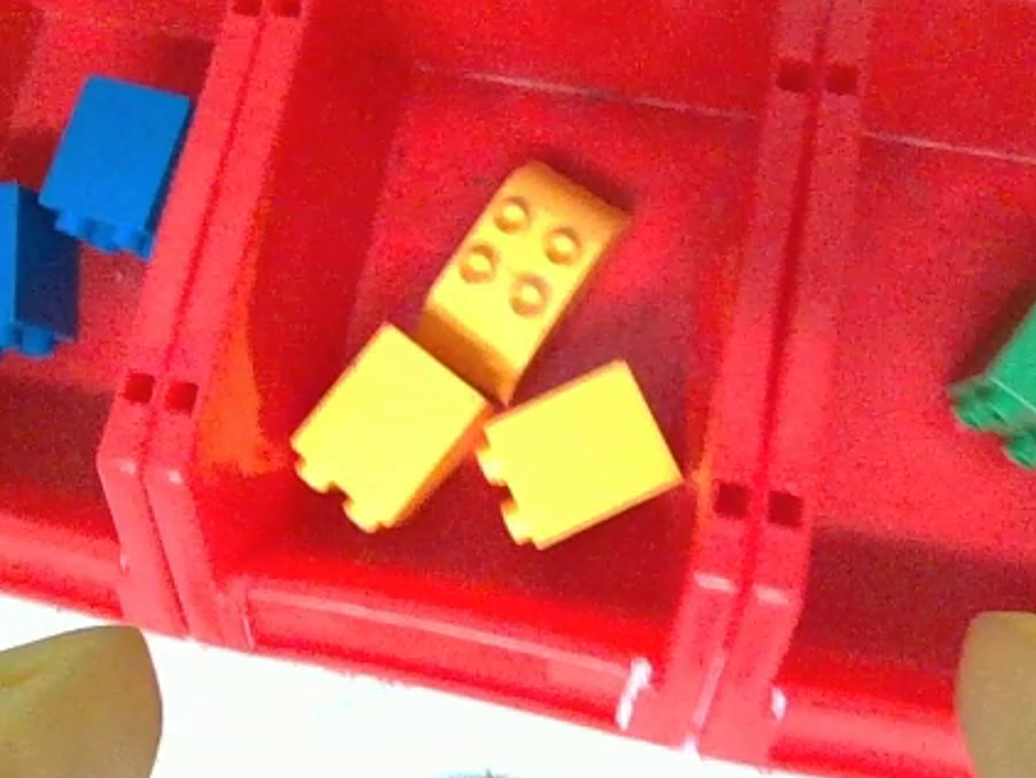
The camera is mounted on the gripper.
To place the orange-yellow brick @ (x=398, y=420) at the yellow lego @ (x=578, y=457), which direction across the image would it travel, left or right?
right
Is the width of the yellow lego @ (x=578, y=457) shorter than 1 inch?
nope
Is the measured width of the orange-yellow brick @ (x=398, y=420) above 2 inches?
nope
